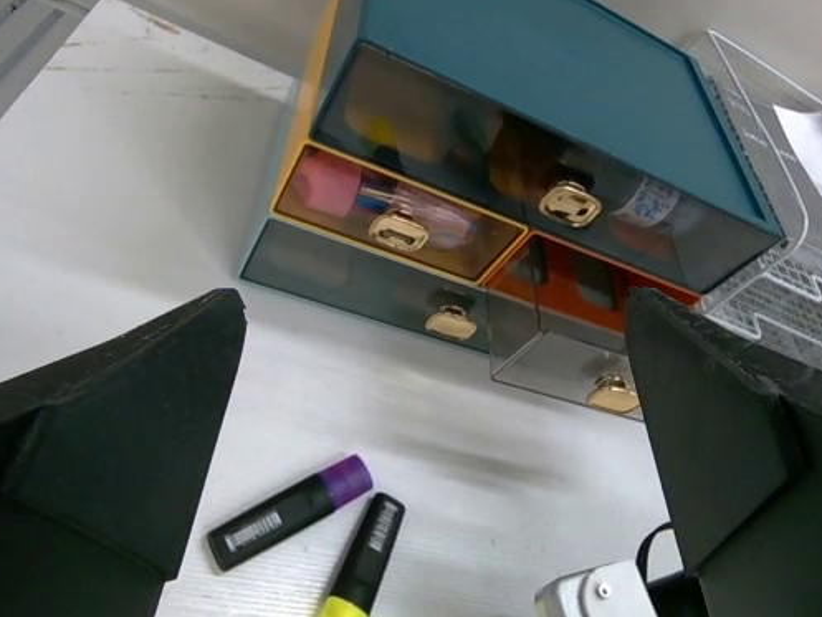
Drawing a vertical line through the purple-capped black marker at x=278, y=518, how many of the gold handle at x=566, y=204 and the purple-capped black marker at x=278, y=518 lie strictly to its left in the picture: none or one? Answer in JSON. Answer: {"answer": "none"}
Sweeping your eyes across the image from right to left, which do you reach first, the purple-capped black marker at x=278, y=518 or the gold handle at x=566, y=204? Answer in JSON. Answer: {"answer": "the gold handle"}
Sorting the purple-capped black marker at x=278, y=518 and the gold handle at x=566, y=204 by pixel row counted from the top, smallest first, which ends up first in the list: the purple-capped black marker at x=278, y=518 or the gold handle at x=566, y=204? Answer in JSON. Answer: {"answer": "the gold handle"}
